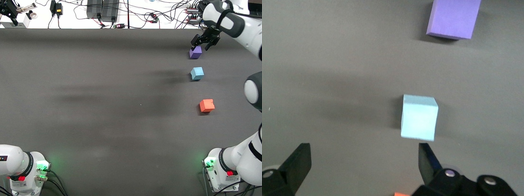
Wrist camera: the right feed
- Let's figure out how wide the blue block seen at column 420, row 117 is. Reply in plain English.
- The blue block seen at column 420, row 117 measures 5.9 cm across.
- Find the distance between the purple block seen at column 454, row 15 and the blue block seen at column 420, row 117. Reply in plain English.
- Taking depth into account, the purple block seen at column 454, row 15 and the blue block seen at column 420, row 117 are 17.2 cm apart.
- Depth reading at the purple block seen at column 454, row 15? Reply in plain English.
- The purple block seen at column 454, row 15 appears at a camera distance of 27.9 cm.
